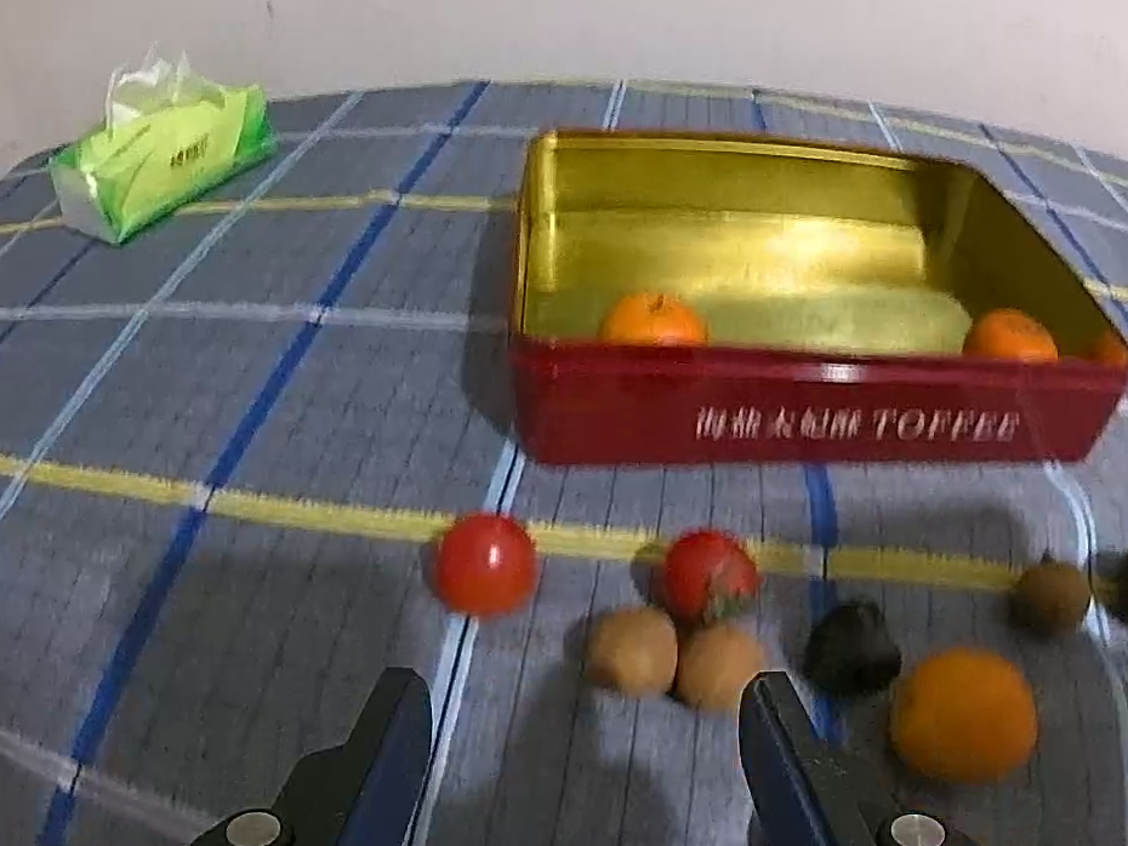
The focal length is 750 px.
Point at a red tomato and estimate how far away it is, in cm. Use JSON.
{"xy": [486, 554], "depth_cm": 19.6}
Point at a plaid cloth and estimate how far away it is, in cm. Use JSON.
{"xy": [75, 549], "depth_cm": 22.5}
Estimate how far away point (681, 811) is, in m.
0.174
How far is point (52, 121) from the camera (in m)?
0.636
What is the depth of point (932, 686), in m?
0.167
